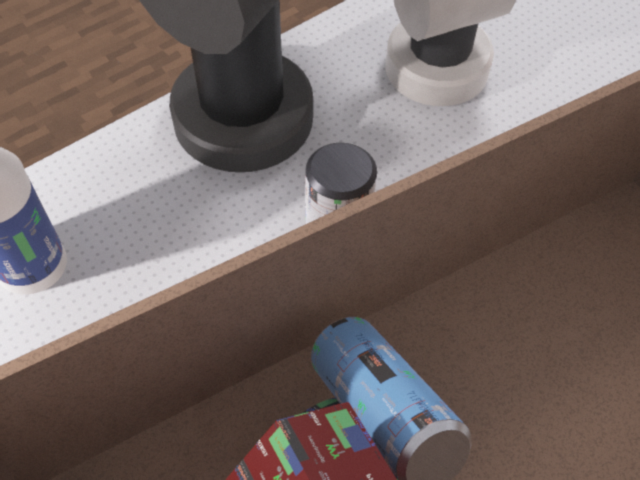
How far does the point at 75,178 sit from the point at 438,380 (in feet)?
1.248

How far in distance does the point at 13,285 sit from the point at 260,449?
1.049 ft

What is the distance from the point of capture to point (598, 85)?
80.5cm

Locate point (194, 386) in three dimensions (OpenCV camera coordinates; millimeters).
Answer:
(-94, 109, 586)

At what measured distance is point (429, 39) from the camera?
74.4 centimetres

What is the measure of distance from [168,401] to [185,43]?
0.281 metres

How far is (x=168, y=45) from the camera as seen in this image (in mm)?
1784

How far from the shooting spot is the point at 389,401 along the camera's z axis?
0.488 meters

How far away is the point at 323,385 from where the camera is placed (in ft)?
2.043

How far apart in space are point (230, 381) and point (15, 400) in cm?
18.2

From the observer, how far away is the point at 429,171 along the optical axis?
0.528 m

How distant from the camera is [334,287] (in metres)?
0.579

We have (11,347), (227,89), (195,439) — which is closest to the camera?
(195,439)

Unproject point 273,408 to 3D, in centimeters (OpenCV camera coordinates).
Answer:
(-3.6, 13.1, 61.2)

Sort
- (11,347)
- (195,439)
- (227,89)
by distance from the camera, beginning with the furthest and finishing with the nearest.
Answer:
(227,89), (11,347), (195,439)

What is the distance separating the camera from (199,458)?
0.590m

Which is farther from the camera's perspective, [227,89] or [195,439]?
[227,89]

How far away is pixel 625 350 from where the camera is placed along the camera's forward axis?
0.642 m

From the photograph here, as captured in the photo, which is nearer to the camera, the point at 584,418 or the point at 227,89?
the point at 584,418

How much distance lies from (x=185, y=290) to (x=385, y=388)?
14.0 centimetres

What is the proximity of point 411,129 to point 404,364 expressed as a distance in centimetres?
31.5

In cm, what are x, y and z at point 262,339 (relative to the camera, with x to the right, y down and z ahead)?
(-4.3, 7.4, 58.4)
